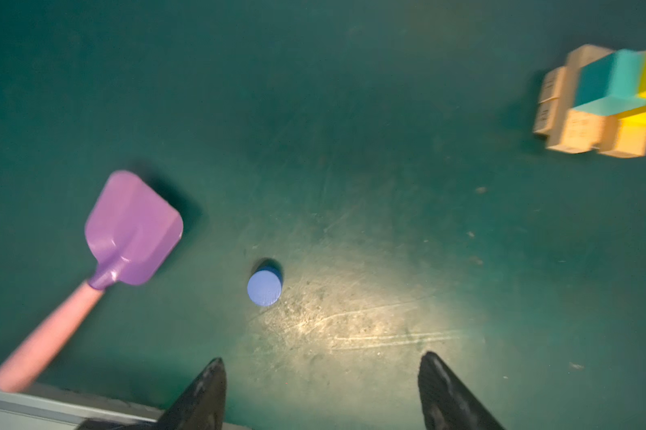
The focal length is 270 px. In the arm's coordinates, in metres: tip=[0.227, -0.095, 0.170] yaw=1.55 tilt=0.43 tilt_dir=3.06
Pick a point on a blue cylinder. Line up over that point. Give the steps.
Blue cylinder: at (264, 289)
Spot straight below the gripper: (313, 262)
Gap right in the picture ≈ -0.044 m
Gap up in the picture ≈ -0.018 m
Picture right, in the arm's axes = (cos(yaw), sin(yaw)) = (cos(1.55), sin(1.55)) = (0.021, 1.000)
Picture up, in the arm's axes = (-sin(yaw), cos(yaw)) = (-1.000, 0.021)
Move = gap right × picture right + gap up × picture up = -0.044 × (0.021, 1.000) + (-0.018) × (-1.000, 0.021) = (0.017, -0.044) m
Target = tip + move = (0.227, -0.095) + (0.017, -0.044) = (0.244, -0.139) m
Length of the move = √(0.017² + (-0.044)²) = 0.047 m
Lined up before moving (within 0.02 m)? 0.047 ≥ 0.02, so no
